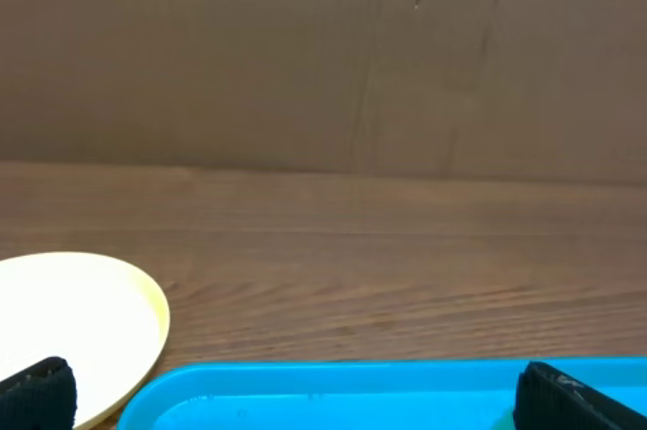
How far would the fingers have to move in a straight line to touch the pale yellow-green plate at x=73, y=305?
1. 0.529m
2. 0.311m
2. 0.311m

